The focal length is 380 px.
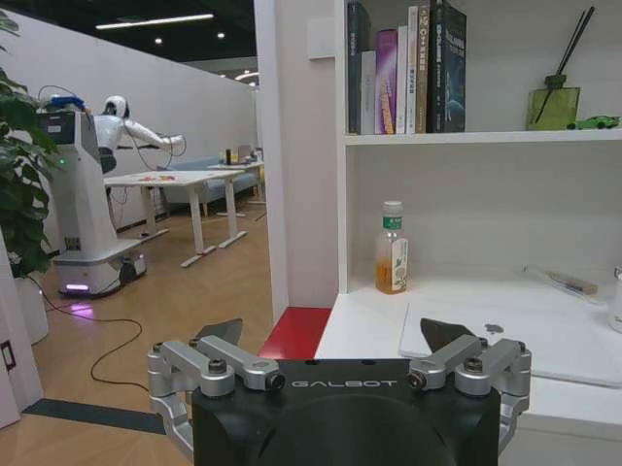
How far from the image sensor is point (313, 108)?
1000 millimetres

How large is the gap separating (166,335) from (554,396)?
2101mm

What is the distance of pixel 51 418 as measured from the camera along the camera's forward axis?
5.140 feet

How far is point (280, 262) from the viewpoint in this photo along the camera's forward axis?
3.723 ft

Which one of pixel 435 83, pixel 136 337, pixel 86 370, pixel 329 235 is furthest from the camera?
pixel 136 337

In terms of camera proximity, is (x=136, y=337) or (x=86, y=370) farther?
(x=136, y=337)

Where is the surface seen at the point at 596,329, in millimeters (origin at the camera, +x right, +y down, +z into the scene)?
(505, 164, 675)

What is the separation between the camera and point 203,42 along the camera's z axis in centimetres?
526.7

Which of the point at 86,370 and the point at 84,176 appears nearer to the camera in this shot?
the point at 86,370

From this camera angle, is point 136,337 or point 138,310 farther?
point 138,310

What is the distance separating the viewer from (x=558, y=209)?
0.932 m

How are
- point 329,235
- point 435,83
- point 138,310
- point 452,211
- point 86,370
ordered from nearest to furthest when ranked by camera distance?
point 435,83
point 452,211
point 329,235
point 86,370
point 138,310

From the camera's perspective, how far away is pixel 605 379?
521 millimetres

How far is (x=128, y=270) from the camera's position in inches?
117.33

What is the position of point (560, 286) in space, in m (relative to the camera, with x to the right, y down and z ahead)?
(0.551, 0.109, 0.844)

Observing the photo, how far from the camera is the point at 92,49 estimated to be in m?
4.116

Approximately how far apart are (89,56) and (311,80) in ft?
13.800

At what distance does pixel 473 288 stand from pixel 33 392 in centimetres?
186.9

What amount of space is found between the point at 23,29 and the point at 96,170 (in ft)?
5.220

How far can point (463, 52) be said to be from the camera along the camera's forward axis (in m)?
0.861

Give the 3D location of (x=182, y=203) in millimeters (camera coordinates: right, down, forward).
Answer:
(-1908, -506, 5572)

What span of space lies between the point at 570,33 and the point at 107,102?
292.3cm

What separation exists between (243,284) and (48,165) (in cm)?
147.1
